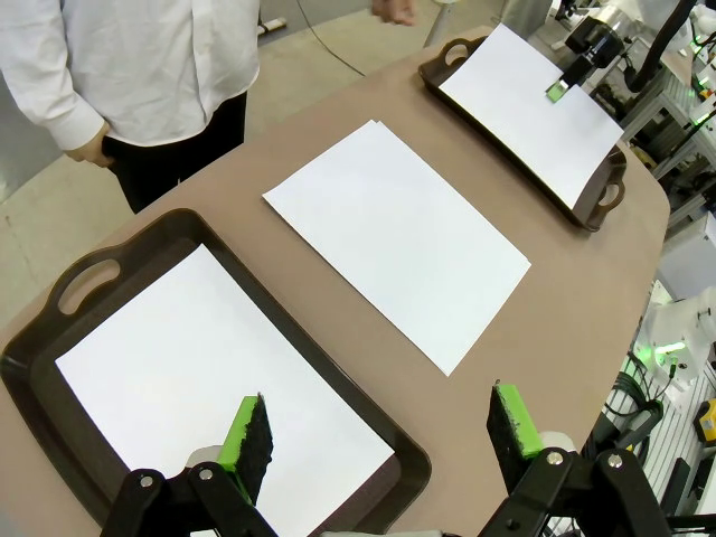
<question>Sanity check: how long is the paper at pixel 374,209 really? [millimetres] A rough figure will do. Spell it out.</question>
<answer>three hundred millimetres</answer>
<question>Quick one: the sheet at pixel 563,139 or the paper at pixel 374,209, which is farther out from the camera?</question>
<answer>the sheet</answer>
